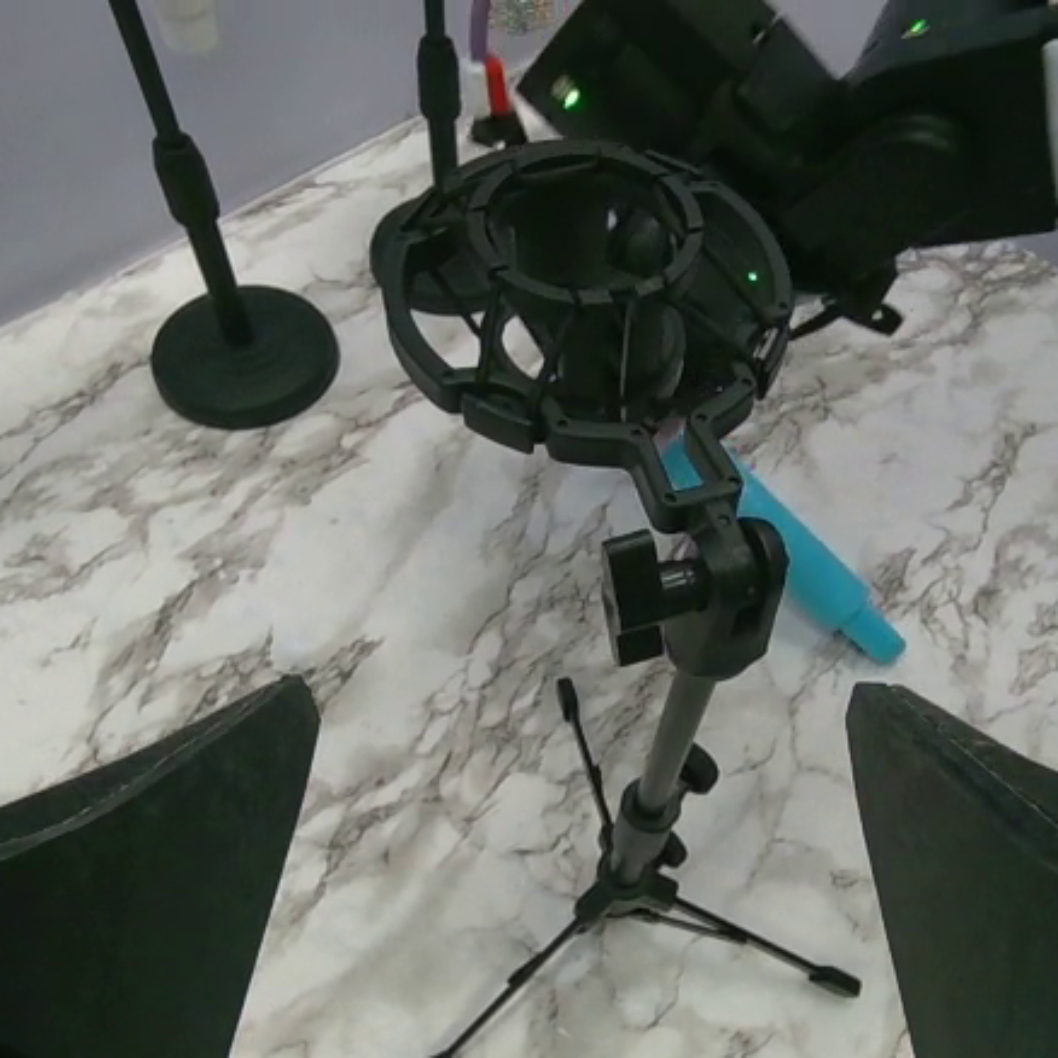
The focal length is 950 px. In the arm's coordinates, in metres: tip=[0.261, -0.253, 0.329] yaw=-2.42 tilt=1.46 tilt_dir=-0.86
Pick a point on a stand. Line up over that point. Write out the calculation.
Stand: pixel (692, 607)
Spot straight below the gripper: (552, 1026)
Gap right in the picture ≈ 0.020 m
Gap up in the picture ≈ 0.027 m
Picture right, in the arm's axes = (cos(yaw), sin(yaw)) = (cos(-2.42), sin(-2.42)) = (-0.751, -0.661)
Picture up, in the arm's axes = (-sin(yaw), cos(yaw)) = (0.661, -0.751)
Move = gap right · picture right + gap up · picture up = 0.020 · (-0.751, -0.661) + 0.027 · (0.661, -0.751) = (0.003, -0.033) m
Goal = tip + move = (0.261, -0.253) + (0.003, -0.033) = (0.264, -0.286) m
Distance to move = √(0.003² + (-0.033)²) = 0.033 m
Lined up already (within 0.02 m)? 0.033 ≥ 0.02, so no
